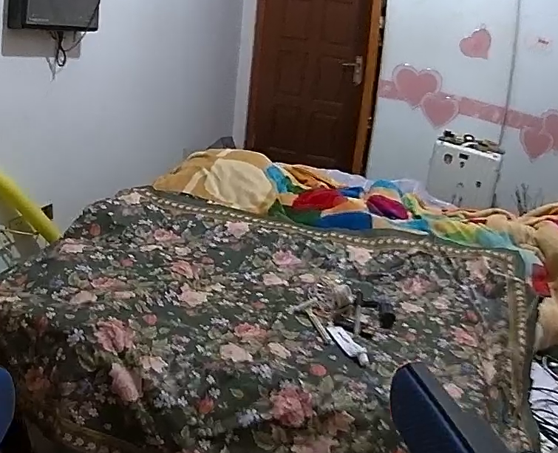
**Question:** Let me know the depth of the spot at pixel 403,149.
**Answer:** 251.7 centimetres

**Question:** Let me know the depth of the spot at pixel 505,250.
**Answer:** 92.5 centimetres

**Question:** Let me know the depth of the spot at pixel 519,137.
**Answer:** 233.5 centimetres

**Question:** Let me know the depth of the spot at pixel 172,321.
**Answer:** 67.2 centimetres

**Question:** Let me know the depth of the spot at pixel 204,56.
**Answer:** 263.2 centimetres

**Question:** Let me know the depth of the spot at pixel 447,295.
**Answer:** 85.2 centimetres

